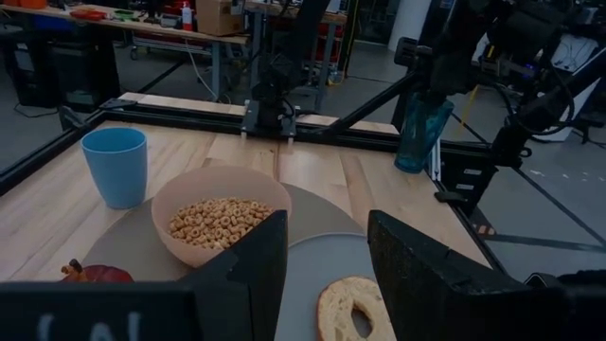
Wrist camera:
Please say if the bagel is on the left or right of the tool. right
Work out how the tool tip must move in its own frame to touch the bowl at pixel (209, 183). 6.1 inches to the left; 4.5 inches down; 12.9 inches forward
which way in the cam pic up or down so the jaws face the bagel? down
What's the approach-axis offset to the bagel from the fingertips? 7.6 inches
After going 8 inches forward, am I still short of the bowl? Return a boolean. true
